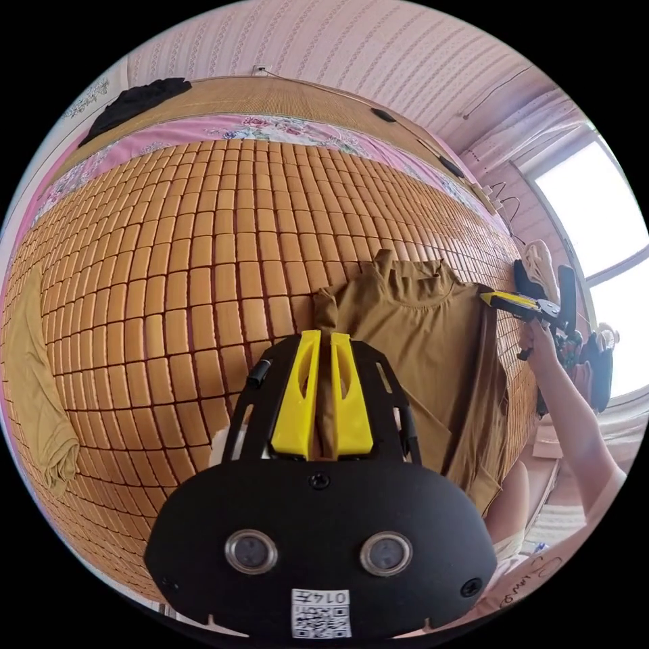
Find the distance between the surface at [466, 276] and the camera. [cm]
32.9
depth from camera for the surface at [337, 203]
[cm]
23.8
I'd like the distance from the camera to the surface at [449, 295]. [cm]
28.2
